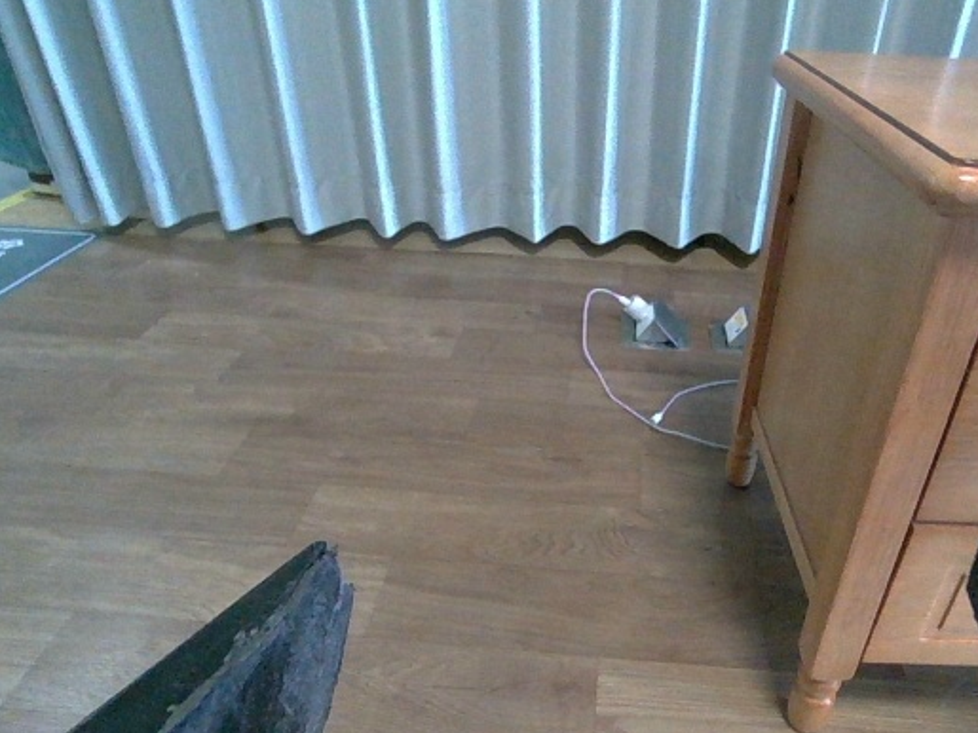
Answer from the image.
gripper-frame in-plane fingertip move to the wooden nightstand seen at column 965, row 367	right: 22.6 centimetres, down: 13.2 centimetres
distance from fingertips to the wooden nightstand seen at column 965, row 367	42.1 centimetres
